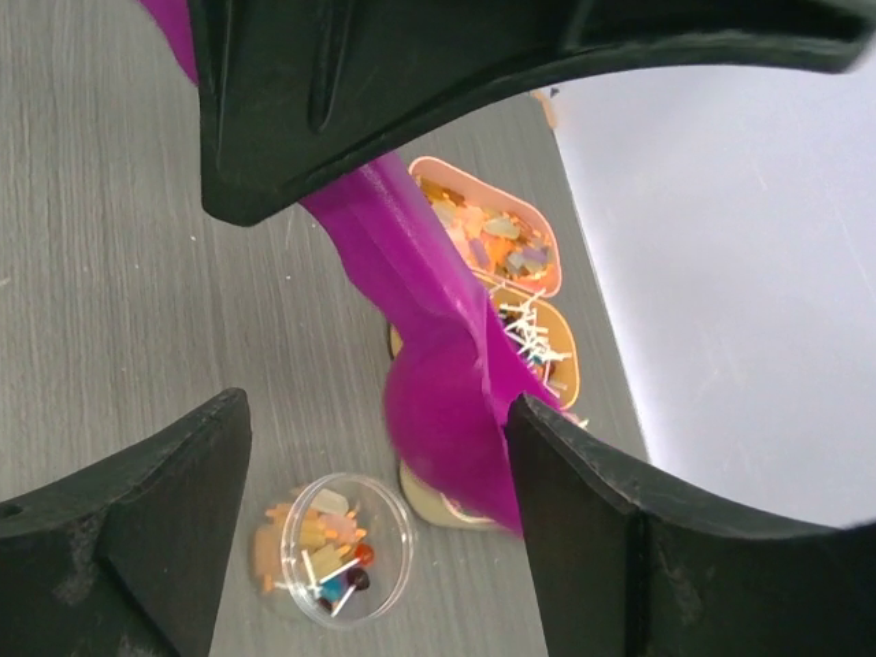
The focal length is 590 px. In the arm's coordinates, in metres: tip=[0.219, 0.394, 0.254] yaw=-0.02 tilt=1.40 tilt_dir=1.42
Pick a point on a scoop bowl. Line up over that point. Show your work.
Scoop bowl: at (452, 411)
Where the gripper would land: (117, 531)
Offset right in the image ≈ 0.022 m
Offset up in the image ≈ 0.002 m
Image right, in the arm's axes = (cos(yaw), sin(yaw)) = (cos(-0.02), sin(-0.02)) = (1.000, -0.020)
Image up, in the arm's axes = (-sin(yaw), cos(yaw)) = (0.020, 1.000)
Move = offset right × image right + offset up × image up = 0.022 × (1.000, -0.020) + 0.002 × (0.020, 1.000) = (0.022, 0.002) m
Goal = tip + move = (0.219, 0.394) + (0.022, 0.002) = (0.241, 0.396) m
Length of the move = √(0.022² + 0.002²) = 0.022 m
Lined up before moving (within 0.02 m)? 0.022 ≥ 0.02, so no
